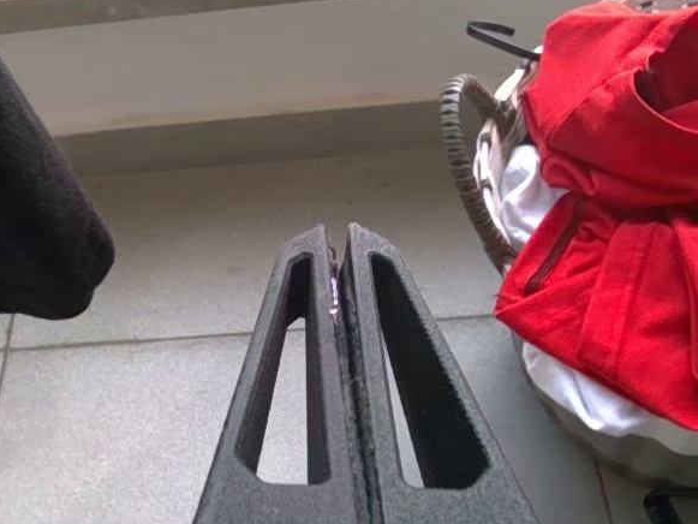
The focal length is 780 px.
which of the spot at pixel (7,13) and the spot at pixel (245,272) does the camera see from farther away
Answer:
spot at pixel (245,272)
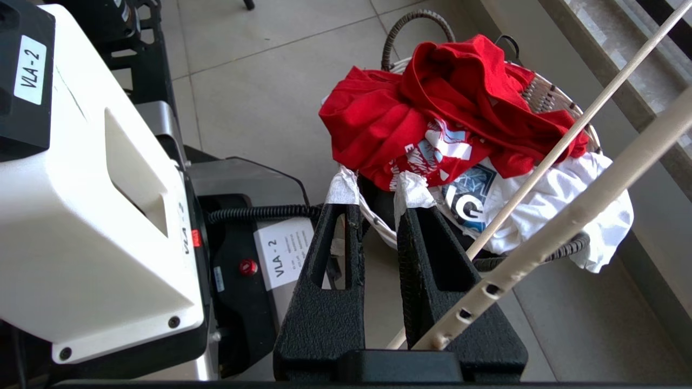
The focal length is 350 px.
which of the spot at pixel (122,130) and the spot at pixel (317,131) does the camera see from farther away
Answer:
spot at pixel (317,131)
